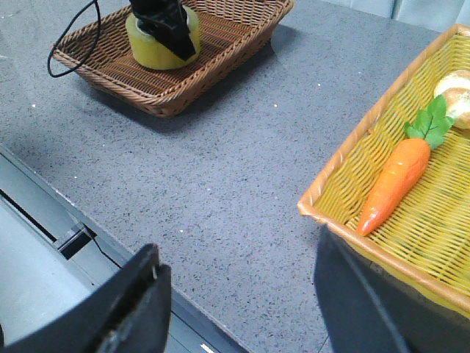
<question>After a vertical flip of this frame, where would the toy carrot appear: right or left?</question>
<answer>Right</answer>
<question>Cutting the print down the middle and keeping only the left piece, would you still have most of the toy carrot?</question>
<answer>No</answer>
